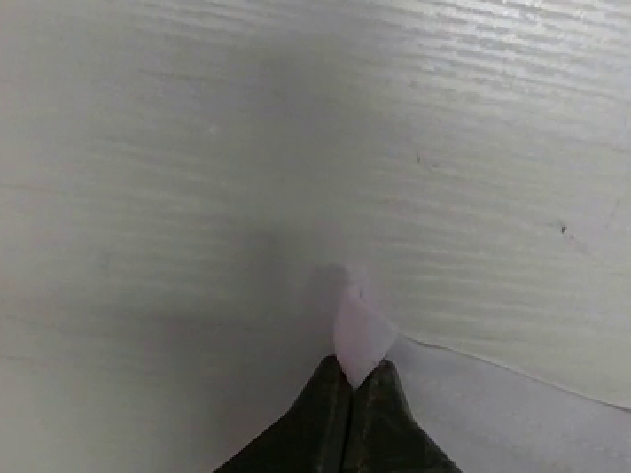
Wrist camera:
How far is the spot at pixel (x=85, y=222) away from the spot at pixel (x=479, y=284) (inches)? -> My estimate is 3.1 in.
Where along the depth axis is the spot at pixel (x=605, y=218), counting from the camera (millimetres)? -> Depth: 138 mm.
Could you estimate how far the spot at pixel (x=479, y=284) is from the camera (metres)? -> About 0.143 m.
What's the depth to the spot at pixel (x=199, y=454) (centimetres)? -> 15.5 cm, roughly.
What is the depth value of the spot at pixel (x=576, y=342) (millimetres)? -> About 146 mm from the camera.
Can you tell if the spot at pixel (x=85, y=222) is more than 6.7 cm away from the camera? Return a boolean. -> True
